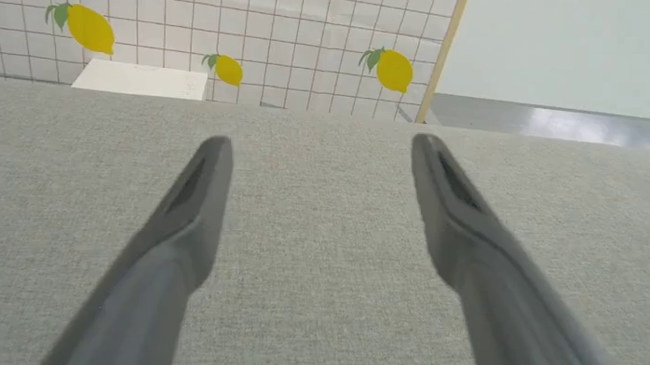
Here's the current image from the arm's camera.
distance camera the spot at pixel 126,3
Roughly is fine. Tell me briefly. About 75 centimeters.
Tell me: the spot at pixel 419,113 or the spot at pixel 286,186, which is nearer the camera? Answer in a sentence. The spot at pixel 286,186 is the nearer one.
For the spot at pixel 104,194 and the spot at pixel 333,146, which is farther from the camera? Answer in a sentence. I think the spot at pixel 333,146.
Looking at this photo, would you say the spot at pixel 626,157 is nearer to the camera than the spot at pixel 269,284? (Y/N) N.
